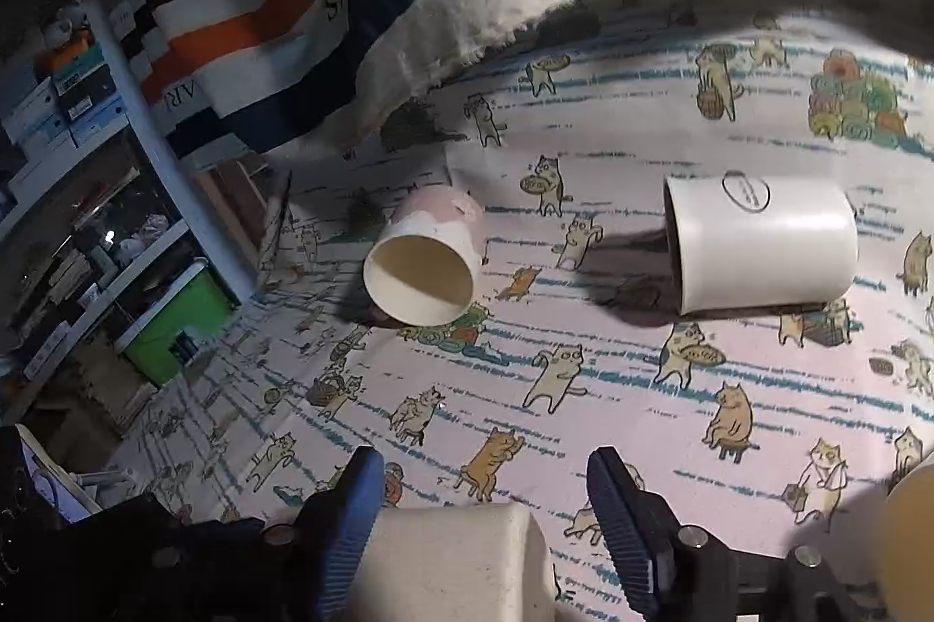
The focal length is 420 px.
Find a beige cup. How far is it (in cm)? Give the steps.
Pixel: (420, 270)
Opposite edges: (395, 318), (469, 196)
Size in the image = sqrt((469 - 395)^2 + (318 - 196)^2) = 143 px
Physical size ≈ 11.2 cm
Distance from the camera = focal length * physical size / size in the image = 420 * 11.2 / 143 = 32.9 cm
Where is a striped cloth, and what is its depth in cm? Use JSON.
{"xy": [275, 23], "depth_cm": 30.9}
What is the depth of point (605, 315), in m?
0.26
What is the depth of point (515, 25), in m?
0.17
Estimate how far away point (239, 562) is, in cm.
6.6
